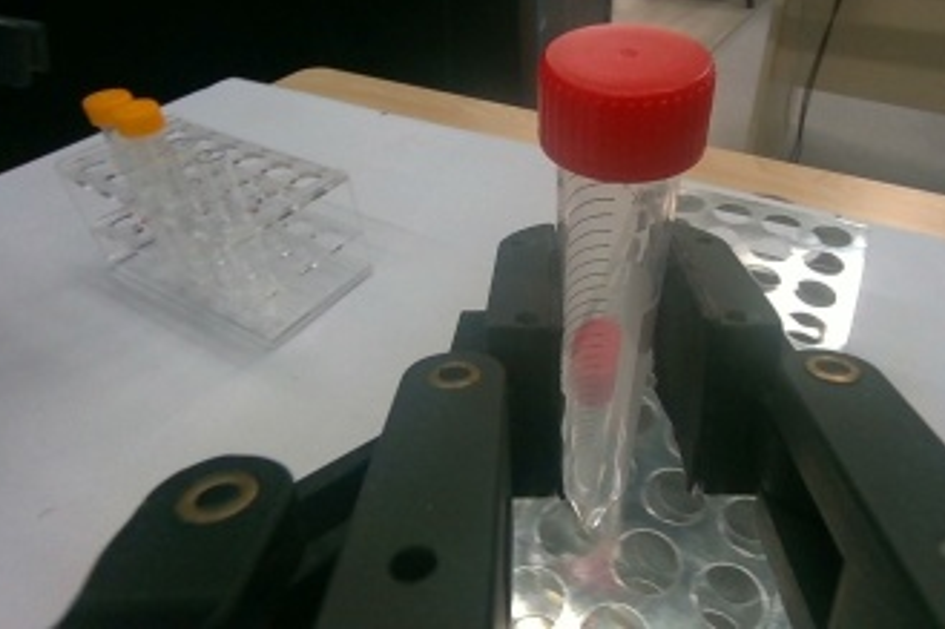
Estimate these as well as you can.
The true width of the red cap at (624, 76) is 1.8 cm.
